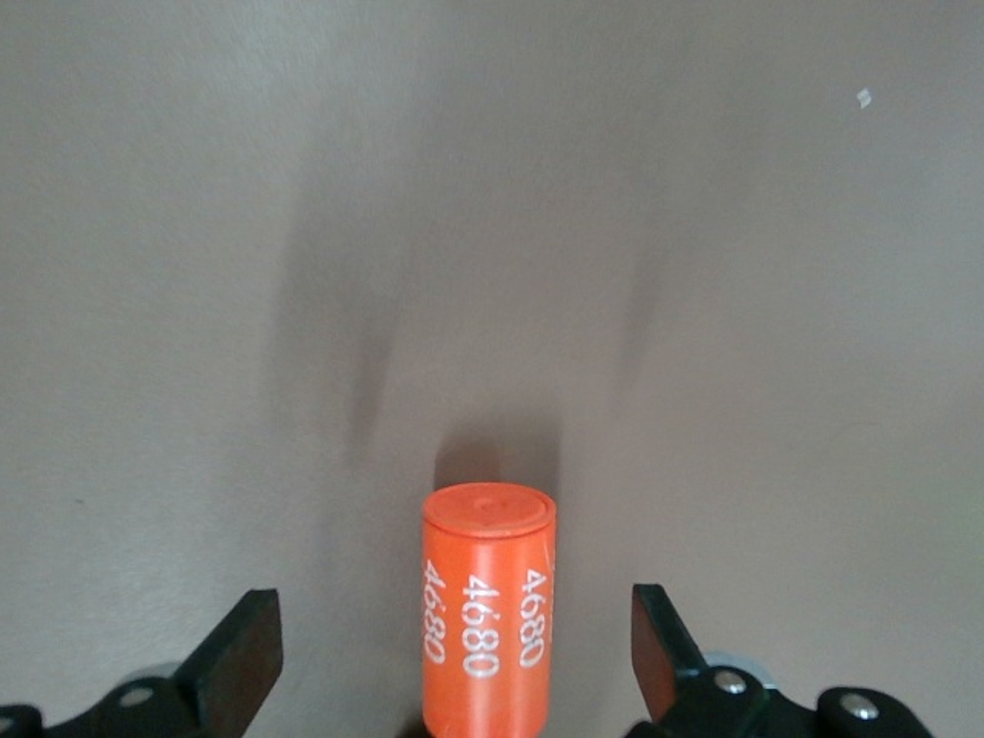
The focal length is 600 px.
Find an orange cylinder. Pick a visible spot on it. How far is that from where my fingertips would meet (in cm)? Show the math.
Where the fingertips would meet: pixel (459, 601), depth ≈ 16.4 cm
Orange cylinder: pixel (489, 531), depth ≈ 18.9 cm
Ahead = object depth - fingertip depth = 18.9 - 16.4 = 2.5 cm
Right of the fingertips ≈ 0.8 cm
Down from the fingertips ≈ -1.3 cm
Straight-line distance = sqrt(ahead^2 + right^2 + down^2) = sqrt(2.5^2 + 0.8^2 + (-1.3)^2) = 2.9 cm
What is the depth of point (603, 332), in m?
0.228
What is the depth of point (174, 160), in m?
0.185
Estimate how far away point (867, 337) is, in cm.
25.9
